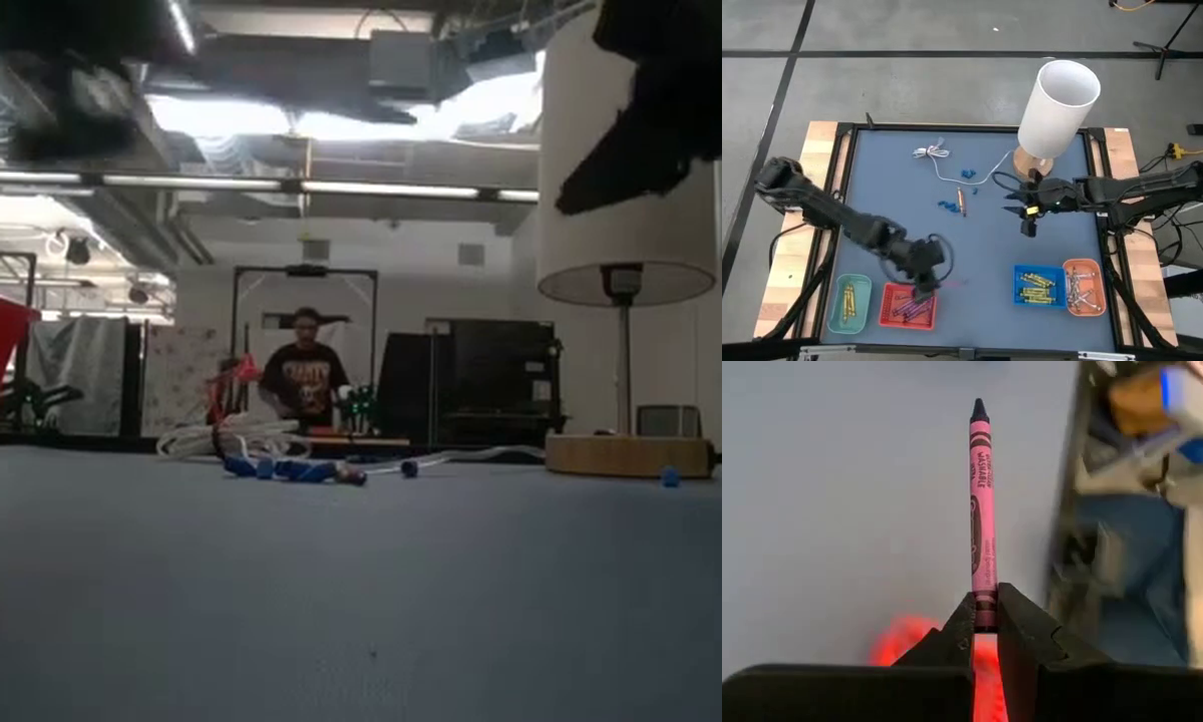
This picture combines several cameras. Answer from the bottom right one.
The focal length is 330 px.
How far is it from the pink crayon located at (979, 512) over to the point at (765, 610)? Give it in inches.
Answer: approximately 6 inches
Tell me: the point at (1035, 598) or the pink crayon located at (979, 512), which is nearer the camera?
Answer: the pink crayon located at (979, 512)
Which sits further from the lens, the point at (1014, 646) or the point at (923, 492)?
Answer: the point at (923, 492)
